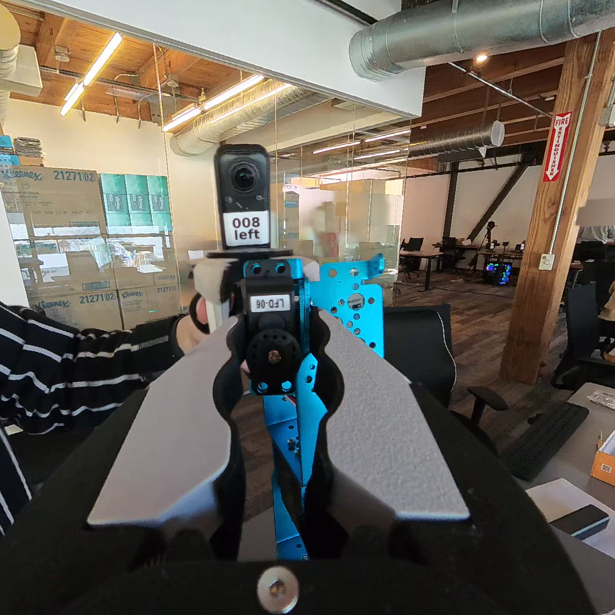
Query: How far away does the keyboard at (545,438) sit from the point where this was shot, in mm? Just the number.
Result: 1170
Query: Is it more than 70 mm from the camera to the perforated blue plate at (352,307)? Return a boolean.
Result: True
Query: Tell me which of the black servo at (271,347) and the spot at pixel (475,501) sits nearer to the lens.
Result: spot at pixel (475,501)
